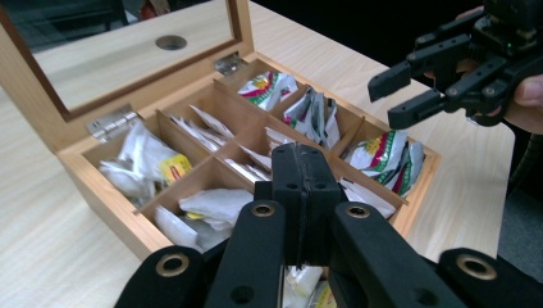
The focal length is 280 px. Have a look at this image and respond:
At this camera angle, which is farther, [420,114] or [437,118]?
[437,118]

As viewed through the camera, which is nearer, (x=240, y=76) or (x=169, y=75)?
(x=169, y=75)

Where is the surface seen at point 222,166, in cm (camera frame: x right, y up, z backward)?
(-3.9, -1.0, -21.8)

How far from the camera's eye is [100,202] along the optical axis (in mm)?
186

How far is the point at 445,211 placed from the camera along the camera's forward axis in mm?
314

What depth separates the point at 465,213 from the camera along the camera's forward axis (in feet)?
1.034

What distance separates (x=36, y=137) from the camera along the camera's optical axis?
0.964 feet

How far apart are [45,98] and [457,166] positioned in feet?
1.445

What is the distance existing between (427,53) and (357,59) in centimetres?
27.8

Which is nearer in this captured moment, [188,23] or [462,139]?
[188,23]

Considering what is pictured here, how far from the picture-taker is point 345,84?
0.446 m

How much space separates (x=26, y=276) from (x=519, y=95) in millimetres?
391

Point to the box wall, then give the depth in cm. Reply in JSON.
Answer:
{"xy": [109, 212], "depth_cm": 18.8}

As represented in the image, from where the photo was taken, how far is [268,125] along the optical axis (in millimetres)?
260

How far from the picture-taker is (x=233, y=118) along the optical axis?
0.286 metres

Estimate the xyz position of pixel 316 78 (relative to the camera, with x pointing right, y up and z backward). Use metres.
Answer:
(0.072, 0.119, -0.443)

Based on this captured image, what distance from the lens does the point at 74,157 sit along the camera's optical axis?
0.199m

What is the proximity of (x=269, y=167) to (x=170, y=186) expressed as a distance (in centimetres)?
7.9
